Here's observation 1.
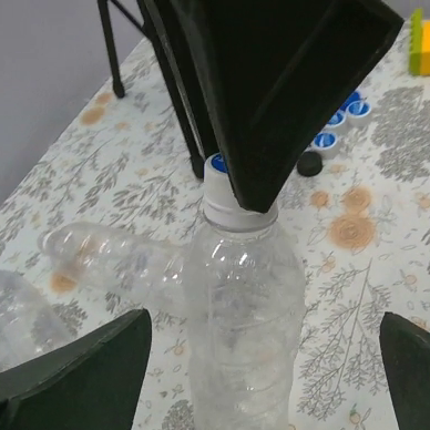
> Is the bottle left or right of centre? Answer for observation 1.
Left
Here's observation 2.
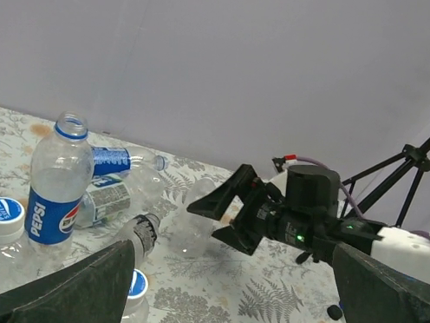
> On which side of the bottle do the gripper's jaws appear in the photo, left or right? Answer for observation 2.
Right
